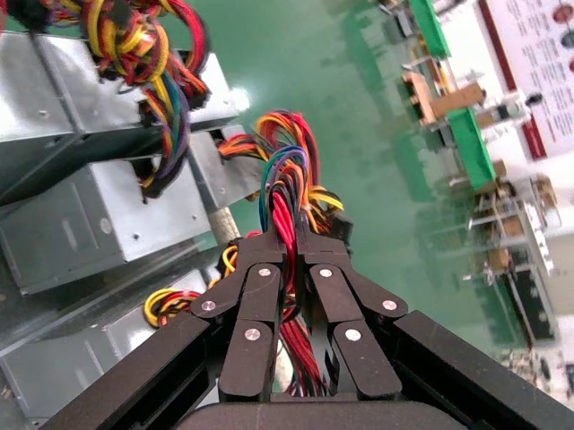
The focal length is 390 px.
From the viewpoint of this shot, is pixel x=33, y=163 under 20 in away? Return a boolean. True
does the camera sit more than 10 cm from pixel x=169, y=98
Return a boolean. True
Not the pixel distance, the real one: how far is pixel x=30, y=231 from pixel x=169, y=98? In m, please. 0.147 m.
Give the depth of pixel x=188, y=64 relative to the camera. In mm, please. 325 mm.
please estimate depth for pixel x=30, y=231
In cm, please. 27.3 cm.
